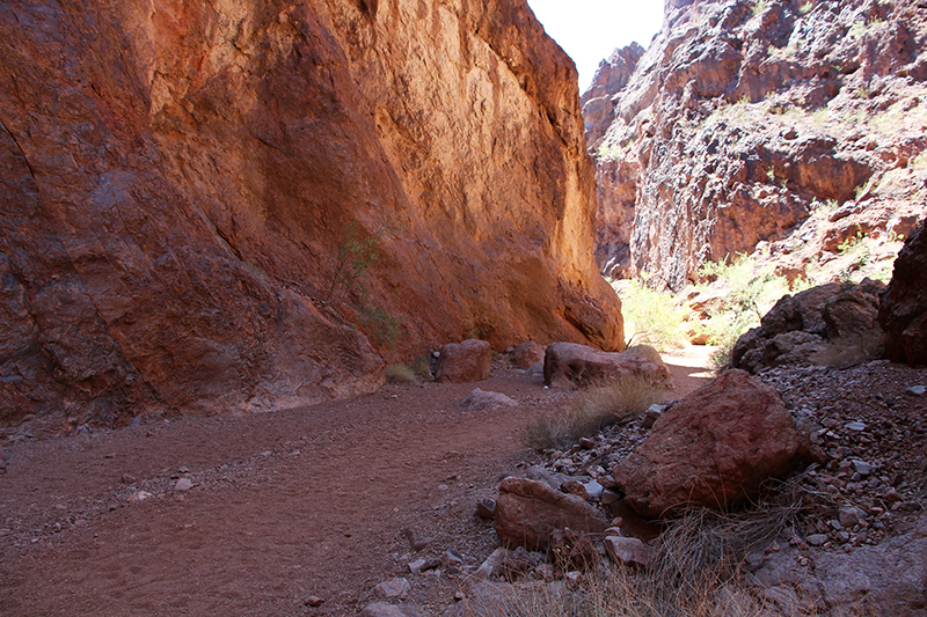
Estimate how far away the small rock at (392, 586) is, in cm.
243.9
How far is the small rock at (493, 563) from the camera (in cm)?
253.5
